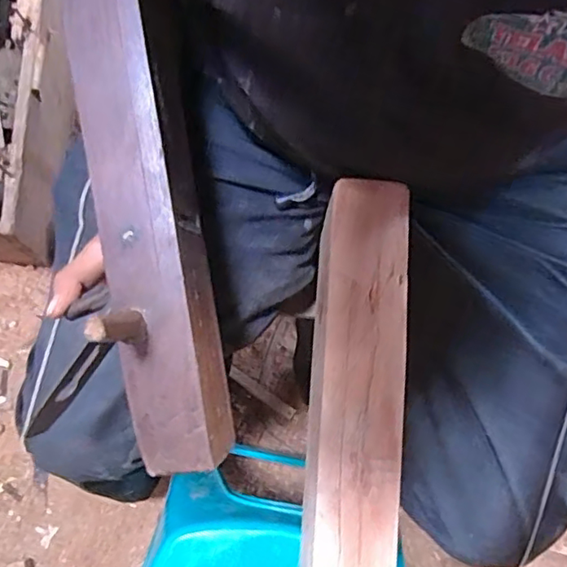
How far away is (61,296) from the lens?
0.358 meters

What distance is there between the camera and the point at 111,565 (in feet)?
2.994

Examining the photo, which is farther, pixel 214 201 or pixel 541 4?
pixel 214 201

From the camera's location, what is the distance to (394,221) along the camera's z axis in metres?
0.433

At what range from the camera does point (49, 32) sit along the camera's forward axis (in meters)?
0.951

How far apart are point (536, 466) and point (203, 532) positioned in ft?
0.978

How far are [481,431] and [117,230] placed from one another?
36.2 centimetres

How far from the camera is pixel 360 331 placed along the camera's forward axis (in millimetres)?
413

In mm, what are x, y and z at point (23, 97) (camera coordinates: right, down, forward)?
(-395, -277, 880)

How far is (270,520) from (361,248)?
257 millimetres

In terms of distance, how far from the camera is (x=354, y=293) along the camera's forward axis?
0.419 m

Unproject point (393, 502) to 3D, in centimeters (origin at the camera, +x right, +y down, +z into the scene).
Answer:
(7.4, 14.9, 38.8)

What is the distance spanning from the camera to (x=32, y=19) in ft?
3.012

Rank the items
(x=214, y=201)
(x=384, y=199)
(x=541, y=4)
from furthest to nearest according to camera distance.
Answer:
(x=214, y=201) > (x=384, y=199) > (x=541, y=4)

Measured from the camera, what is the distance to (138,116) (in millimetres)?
343

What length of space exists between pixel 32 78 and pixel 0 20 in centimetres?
16.6

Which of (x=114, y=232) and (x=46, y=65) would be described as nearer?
(x=114, y=232)

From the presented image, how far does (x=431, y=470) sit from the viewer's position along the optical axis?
0.537 m

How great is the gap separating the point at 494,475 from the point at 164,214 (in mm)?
377

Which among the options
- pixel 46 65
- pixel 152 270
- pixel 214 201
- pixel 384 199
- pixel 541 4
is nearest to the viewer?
pixel 541 4

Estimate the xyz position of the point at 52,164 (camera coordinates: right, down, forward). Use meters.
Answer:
(-0.401, -0.201, 1.001)

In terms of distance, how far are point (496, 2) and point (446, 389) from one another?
34.1cm
